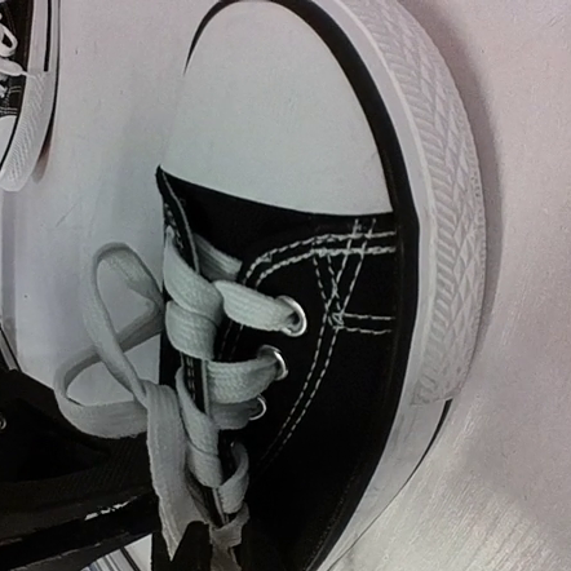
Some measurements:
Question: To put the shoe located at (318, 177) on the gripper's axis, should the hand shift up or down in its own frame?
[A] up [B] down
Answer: A

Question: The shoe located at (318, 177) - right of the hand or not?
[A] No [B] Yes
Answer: B

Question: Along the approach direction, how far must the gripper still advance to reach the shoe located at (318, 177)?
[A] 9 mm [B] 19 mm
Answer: B

